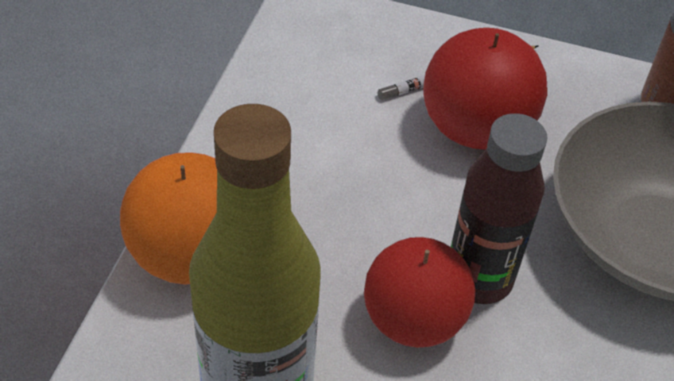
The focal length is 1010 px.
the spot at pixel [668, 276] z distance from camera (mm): 636
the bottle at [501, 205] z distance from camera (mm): 550
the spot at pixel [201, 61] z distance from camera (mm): 1722
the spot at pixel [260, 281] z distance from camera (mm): 430
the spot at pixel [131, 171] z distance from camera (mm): 1558
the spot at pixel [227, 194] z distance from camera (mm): 402
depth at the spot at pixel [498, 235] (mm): 567
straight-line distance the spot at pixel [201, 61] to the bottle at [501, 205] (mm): 1237
